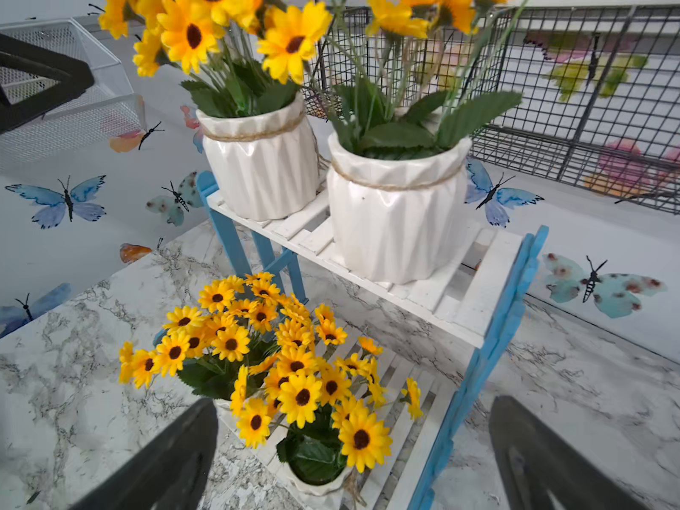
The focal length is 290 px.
Operator: nearer the camera? the spot at <359, 180> or the spot at <277, 219>
Robot: The spot at <359, 180>.
Operator: nearer the camera? the spot at <553, 77> or the spot at <475, 103>
Robot: The spot at <475, 103>.
Operator: nearer the camera? the spot at <377, 136> or the spot at <77, 442>
Robot: The spot at <377, 136>.
Operator: what is distance between the spot at <377, 136> and the spot at <77, 442>
No need to be exact.
Robot: 0.54 m.
Operator: The spot at <246, 270> is how far from the camera? No need to be exact.
Robot: 0.37 m.
Operator: Could you work out the distance between the spot at <277, 219> and the spot at <475, 103>? No need to be exact.
Robot: 0.17 m.
